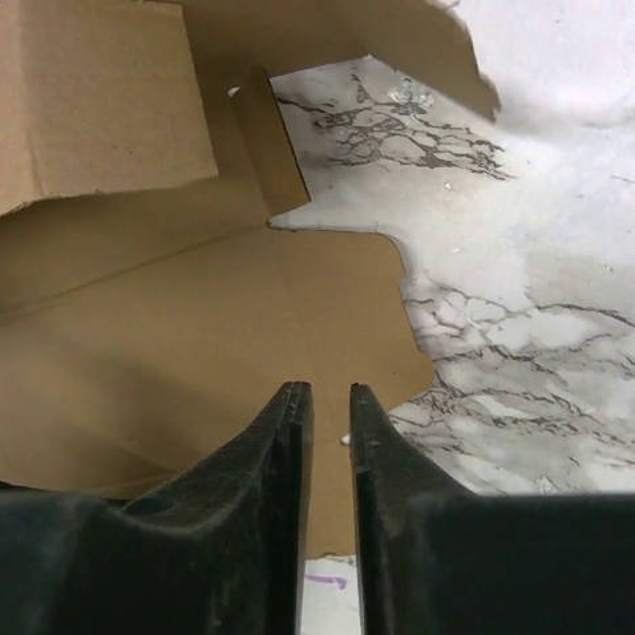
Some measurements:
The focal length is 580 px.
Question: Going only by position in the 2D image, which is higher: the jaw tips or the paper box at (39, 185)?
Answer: The paper box at (39, 185) is higher in the 2D image.

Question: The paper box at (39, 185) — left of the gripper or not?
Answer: yes

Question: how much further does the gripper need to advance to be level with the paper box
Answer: 1.7 centimetres ahead.

